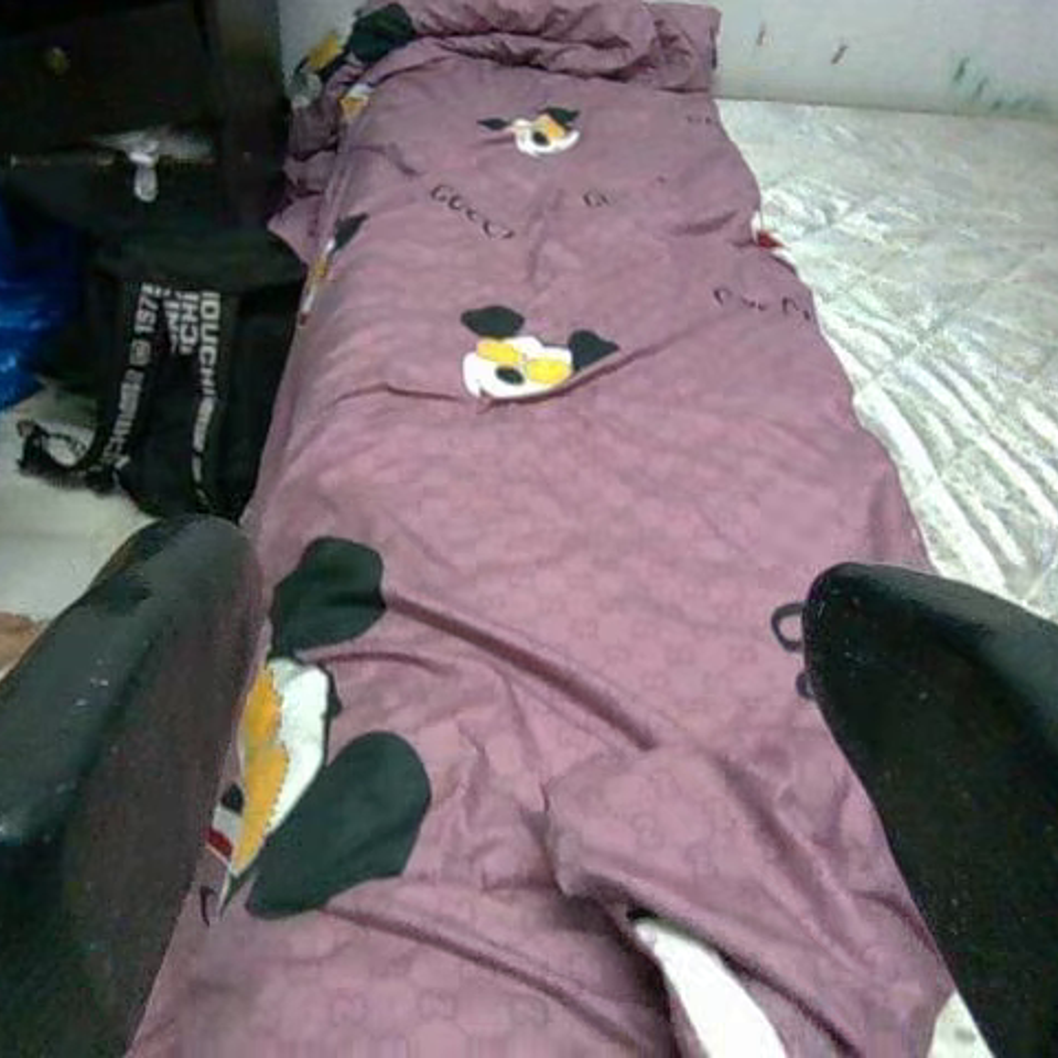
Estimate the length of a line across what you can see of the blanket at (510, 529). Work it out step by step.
Real span ≈ 45.9 cm
Endpoints: (250, 529), (915, 529)
Span in pixels = 915 - 250 = 665 px
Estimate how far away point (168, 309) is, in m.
1.033
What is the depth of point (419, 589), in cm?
51.8
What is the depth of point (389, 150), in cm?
100.1
